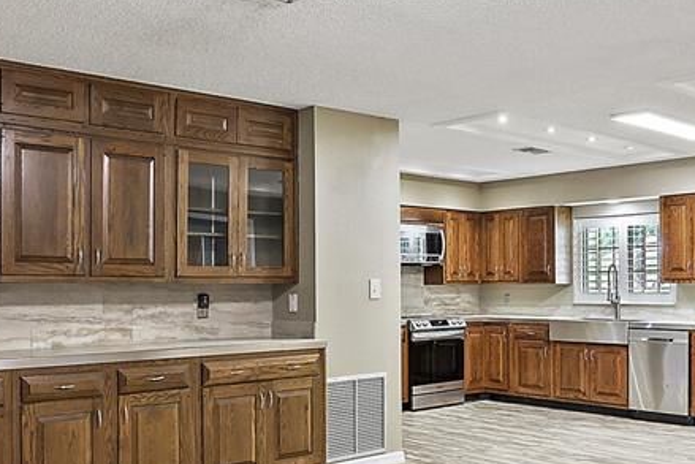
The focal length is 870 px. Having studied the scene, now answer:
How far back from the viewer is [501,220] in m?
10.0

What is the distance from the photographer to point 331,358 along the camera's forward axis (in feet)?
19.0

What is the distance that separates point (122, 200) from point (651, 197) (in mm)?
5293

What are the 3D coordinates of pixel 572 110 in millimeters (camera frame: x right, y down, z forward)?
(1553, -830, 5969)

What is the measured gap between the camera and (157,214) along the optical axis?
5.32 metres

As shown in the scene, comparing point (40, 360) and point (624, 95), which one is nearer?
point (40, 360)

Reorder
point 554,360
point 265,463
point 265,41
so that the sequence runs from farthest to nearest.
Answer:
point 554,360, point 265,463, point 265,41

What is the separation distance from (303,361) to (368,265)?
3.02 ft

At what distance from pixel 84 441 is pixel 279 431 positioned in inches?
47.9

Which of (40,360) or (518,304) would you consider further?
(518,304)

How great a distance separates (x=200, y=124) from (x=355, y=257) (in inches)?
52.7

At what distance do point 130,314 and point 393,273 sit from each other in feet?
5.97

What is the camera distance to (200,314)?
579cm

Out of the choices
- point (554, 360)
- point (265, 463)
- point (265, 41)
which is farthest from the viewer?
point (554, 360)

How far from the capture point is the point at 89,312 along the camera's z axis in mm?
5356

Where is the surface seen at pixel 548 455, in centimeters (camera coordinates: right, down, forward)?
(153, 169, 636)

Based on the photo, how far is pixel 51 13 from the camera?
4.07 m

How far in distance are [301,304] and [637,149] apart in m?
3.59

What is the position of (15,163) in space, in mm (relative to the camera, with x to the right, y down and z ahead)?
(-1726, -339, 4832)

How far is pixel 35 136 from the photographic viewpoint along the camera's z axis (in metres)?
4.92

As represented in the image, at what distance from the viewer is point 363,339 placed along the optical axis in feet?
19.7

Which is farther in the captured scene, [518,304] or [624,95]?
[518,304]

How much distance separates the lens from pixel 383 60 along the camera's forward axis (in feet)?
15.5
